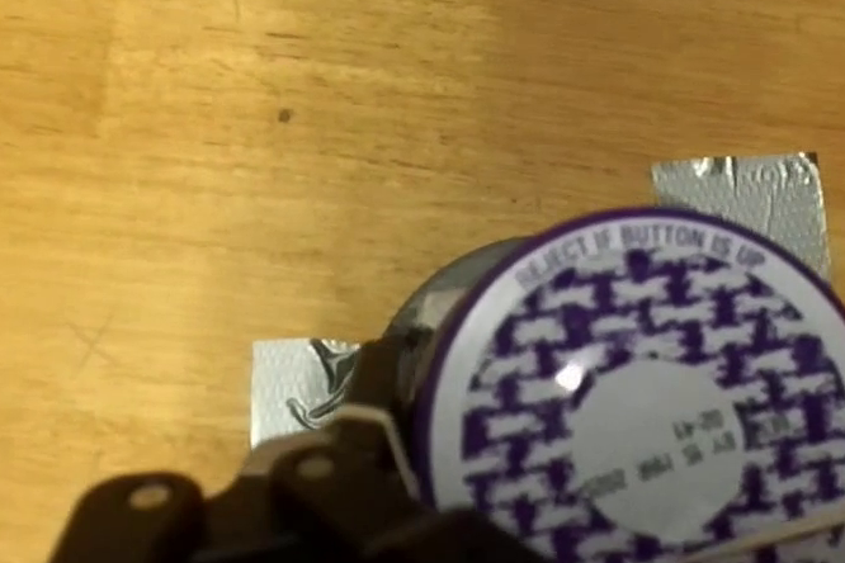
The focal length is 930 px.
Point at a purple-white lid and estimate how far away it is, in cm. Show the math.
Location: (654, 403)
Endpoints: (582, 219), (691, 551)
Span in the image = √((691 - 582)² + (551 - 219)²) = 349 px
Physical span ≈ 4.6 cm
Distance from the camera = focal length × physical span / span in the image = 930 × 4.6 / 349 = 12.3 cm
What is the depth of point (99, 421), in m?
0.255
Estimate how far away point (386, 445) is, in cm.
12.6
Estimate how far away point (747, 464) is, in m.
0.123
